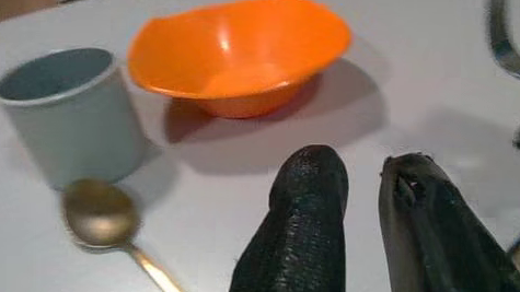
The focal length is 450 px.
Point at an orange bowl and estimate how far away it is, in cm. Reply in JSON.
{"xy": [241, 56], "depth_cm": 44.0}
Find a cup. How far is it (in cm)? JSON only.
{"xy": [66, 103], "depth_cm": 27.2}
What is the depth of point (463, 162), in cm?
31.8
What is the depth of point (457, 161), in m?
0.320
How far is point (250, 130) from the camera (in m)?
0.368
